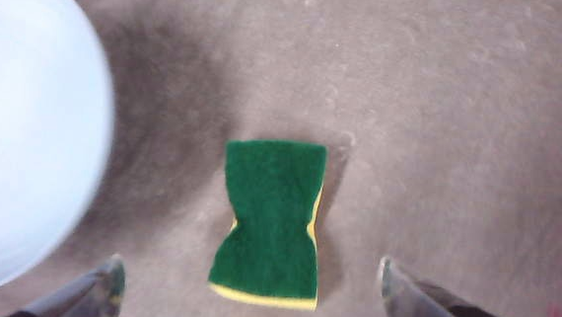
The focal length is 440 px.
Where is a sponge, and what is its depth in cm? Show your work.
Position in the image: (264, 264)
Endpoints: (261, 304), (275, 141)
Size in pixels = sqrt((275 - 261)^2 + (304 - 141)^2) = 164 px
Real size: about 10.3 cm
Distance = focal length * real size / size in pixels = 440 * 10.3 / 164 = 27.6 cm
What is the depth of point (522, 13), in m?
0.321
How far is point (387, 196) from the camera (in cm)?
30.1
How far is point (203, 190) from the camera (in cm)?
32.8
